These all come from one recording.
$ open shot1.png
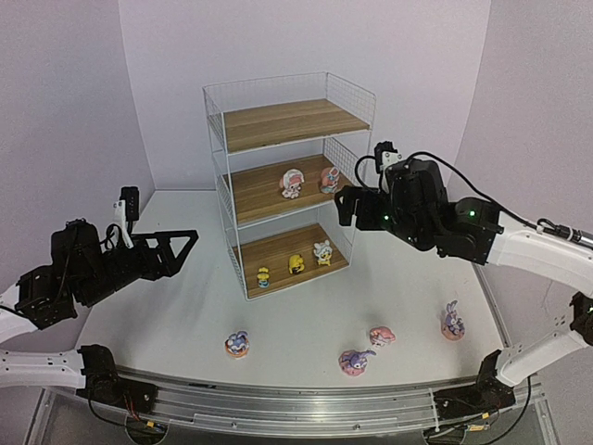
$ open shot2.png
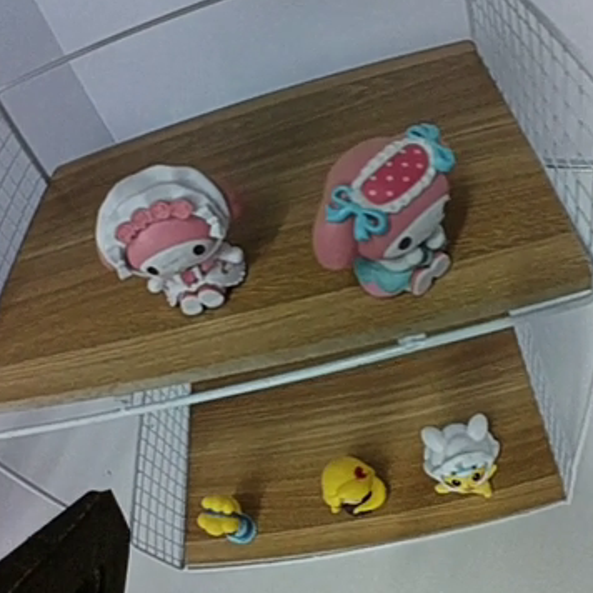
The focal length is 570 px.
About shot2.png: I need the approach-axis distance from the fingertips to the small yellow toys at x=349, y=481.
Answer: 18.3 centimetres.
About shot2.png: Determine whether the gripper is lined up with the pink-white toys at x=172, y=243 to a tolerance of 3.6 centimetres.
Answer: No.
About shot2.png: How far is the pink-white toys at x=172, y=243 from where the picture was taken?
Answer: 19.7 centimetres.
